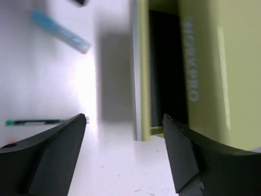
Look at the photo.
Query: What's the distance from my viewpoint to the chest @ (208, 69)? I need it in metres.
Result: Roughly 0.218 meters
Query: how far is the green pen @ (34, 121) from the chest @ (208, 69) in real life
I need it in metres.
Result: Roughly 0.306 meters
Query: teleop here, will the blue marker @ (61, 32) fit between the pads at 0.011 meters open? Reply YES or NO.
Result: NO
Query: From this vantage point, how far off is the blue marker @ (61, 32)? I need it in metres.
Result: Roughly 0.310 meters
